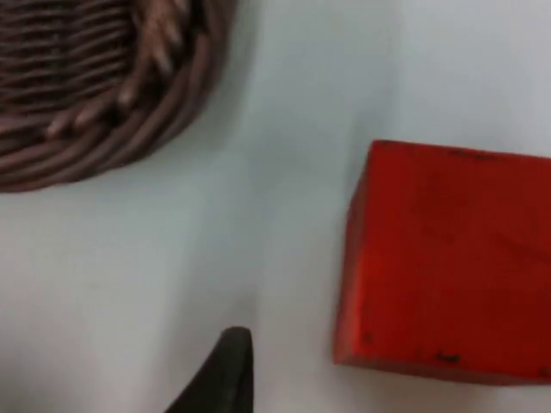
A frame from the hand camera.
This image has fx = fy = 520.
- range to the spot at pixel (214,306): 17 cm
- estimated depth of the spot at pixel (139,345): 16 cm
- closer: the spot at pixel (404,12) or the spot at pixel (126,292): the spot at pixel (126,292)
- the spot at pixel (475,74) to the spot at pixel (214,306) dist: 12 cm
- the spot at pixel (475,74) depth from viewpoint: 19 cm
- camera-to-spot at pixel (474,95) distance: 19 cm
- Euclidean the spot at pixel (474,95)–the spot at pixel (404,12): 4 cm
